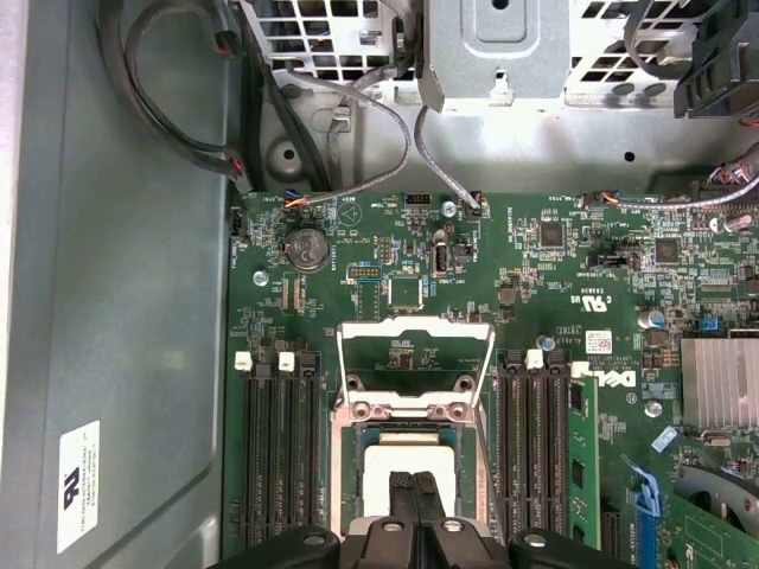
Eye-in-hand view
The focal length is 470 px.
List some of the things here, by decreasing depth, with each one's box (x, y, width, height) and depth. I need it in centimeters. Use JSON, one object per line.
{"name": "black cable", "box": [241, 25, 26, 167], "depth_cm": 25.5}
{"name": "green motherboard", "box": [223, 192, 536, 377], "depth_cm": 22.9}
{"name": "black memory slot", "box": [245, 379, 27, 166], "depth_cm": 22.9}
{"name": "black memory slot", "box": [269, 378, 20, 158], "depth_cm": 22.8}
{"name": "black memory slot", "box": [288, 378, 22, 150], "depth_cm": 22.7}
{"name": "black memory slot", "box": [306, 377, 20, 149], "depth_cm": 22.6}
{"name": "black memory slot", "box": [503, 369, 26, 166], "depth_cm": 22.5}
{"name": "black memory slot", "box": [493, 364, 19, 174], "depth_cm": 22.5}
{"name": "black memory slot", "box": [528, 371, 21, 158], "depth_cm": 22.5}
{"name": "metal cpu socket bracket", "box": [336, 317, 160, 105], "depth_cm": 22.2}
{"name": "black memory slot", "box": [548, 365, 21, 170], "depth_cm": 21.9}
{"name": "silver heatsink", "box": [681, 338, 78, 90], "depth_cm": 21.7}
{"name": "black cable", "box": [624, 0, 108, 79], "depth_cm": 17.9}
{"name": "black cable", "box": [98, 0, 145, 180], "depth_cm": 14.7}
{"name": "gray metal computer case", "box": [0, 0, 751, 569], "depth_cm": 14.1}

